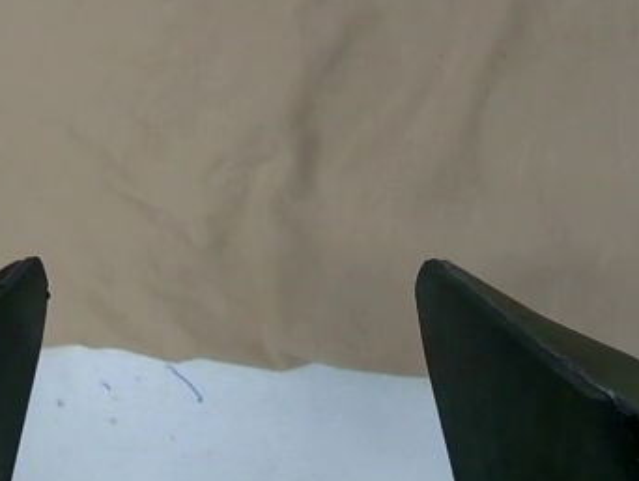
Estimate the camera's range to pixel x=281, y=309.
approx. 33.1 cm
Estimate the camera's range to the tan cloth at x=185, y=6.
approx. 32.0 cm
Estimate the camera's range to pixel x=189, y=319.
approx. 34.4 cm
Estimate the camera's range to pixel x=490, y=122.
approx. 29.4 cm
Estimate the camera's range to pixel x=355, y=311.
approx. 32.2 cm
Estimate the camera's range to pixel x=352, y=163.
approx. 31.1 cm
